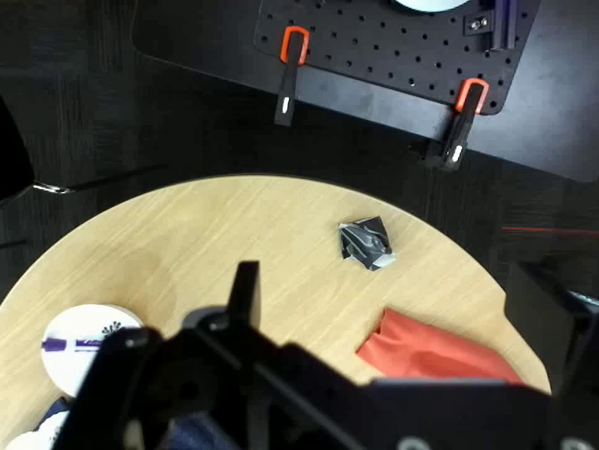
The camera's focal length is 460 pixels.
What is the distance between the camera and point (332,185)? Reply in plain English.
The camera is 0.61 m from point (332,185).
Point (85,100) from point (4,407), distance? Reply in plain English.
Close to 0.91 m.
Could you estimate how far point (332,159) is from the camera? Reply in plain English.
Somewhere near 1.38 m.
